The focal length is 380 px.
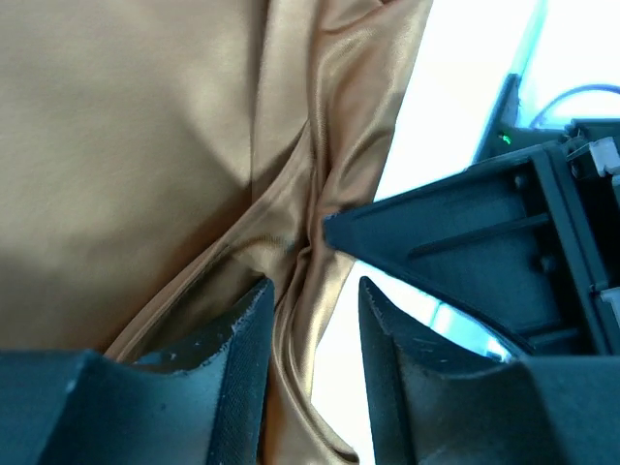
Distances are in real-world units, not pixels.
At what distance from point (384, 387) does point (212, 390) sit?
1.51 inches

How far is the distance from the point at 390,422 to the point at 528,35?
539 mm

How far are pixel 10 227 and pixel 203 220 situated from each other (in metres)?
0.052

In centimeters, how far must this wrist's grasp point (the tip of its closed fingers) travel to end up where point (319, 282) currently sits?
1.6

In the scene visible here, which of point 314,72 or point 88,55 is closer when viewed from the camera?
point 88,55

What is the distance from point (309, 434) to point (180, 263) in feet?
0.320

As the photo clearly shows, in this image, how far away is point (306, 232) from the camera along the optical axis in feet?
0.550

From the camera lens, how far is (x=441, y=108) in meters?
0.280

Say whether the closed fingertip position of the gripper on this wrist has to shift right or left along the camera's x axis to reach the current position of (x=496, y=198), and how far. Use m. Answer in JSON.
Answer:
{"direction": "right", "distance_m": 0.068}

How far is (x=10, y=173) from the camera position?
0.080 m

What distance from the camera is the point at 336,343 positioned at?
0.217 m

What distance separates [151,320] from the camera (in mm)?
113

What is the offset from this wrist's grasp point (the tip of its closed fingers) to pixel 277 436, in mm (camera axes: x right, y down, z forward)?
(-14, 67, 11)

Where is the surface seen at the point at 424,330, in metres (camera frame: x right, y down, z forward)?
(0.026, 0.023, 0.091)

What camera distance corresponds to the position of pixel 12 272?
0.274ft

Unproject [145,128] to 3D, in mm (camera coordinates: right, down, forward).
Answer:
(-46, -29, 102)

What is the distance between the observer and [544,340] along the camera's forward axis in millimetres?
130

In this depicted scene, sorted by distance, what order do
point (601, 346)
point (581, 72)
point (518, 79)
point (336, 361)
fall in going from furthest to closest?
point (581, 72) → point (518, 79) → point (336, 361) → point (601, 346)

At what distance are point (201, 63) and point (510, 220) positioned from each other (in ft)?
0.379

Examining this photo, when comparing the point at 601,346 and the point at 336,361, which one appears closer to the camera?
the point at 601,346

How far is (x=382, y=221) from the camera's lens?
0.494 feet

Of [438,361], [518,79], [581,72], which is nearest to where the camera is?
[438,361]

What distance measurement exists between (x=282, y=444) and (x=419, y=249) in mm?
101

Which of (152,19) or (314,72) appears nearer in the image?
(152,19)

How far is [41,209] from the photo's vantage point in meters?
0.086

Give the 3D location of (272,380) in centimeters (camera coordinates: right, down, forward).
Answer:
(-1.7, 5.9, 15.4)

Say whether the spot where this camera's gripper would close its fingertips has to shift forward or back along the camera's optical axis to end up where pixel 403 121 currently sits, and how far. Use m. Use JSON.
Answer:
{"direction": "forward", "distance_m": 0.082}
